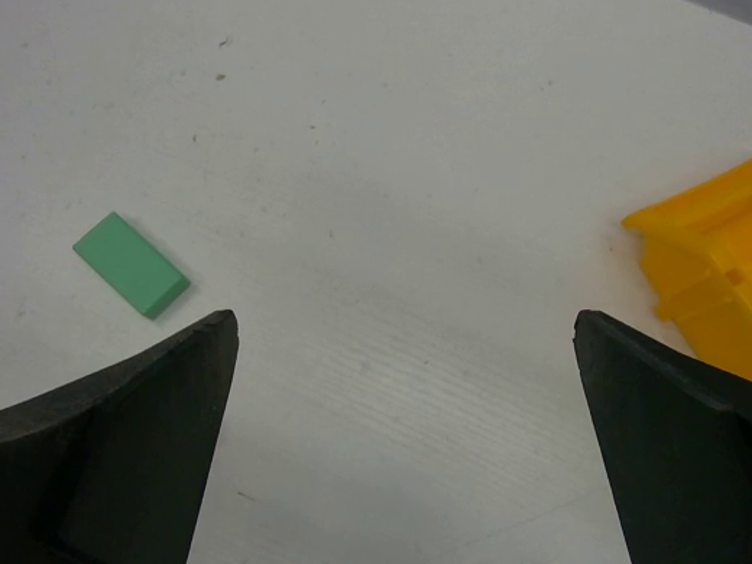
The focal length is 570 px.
sideways move to the green block: 163 millimeters to the left
the green block depth (from camera): 306 millimeters
